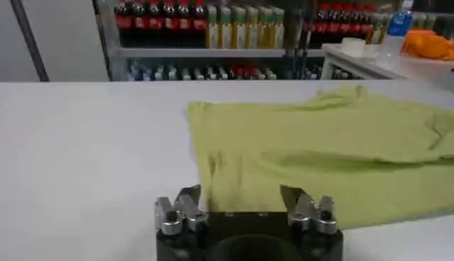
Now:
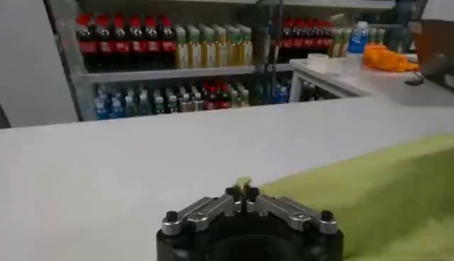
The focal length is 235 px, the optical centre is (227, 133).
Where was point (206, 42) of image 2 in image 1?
[237, 23]
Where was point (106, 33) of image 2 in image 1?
[141, 9]
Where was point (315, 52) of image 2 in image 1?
[351, 36]
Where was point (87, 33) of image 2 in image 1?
[124, 9]
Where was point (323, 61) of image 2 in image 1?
[359, 45]
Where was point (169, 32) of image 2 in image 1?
[200, 11]
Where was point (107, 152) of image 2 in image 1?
[131, 106]
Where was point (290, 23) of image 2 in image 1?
[327, 5]
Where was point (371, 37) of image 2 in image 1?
[419, 24]
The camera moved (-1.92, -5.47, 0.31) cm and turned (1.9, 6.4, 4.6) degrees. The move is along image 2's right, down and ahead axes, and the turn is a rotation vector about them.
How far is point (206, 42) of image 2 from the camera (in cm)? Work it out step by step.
Same point in image 1: (237, 23)
Lens distortion: small
Without the rotation = (237, 23) rotated by (-1.9, -6.4, -4.6) degrees = (202, 33)
Disparity in y = 33 − 42 = -9 px, too small to triangulate
Depth ≈ 123.1 cm
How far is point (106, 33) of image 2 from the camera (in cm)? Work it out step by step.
Same point in image 1: (141, 9)
Lens distortion: small
Without the rotation = (141, 9) rotated by (-1.9, -6.4, -4.6) degrees = (102, 21)
Disparity in y = 21 − 33 = -12 px
Pixels from centre = 21 − 133 = -112 px
Depth = (focal length × move down − pixels from centre × move ahead) ÷ disparity = (235 × (-5.47) − (-112) × 0.31) ÷ (-12) = (-1285.45 − (-34.72)) ÷ (-12) = -1250.73 ÷ (-12) = 104.2 cm
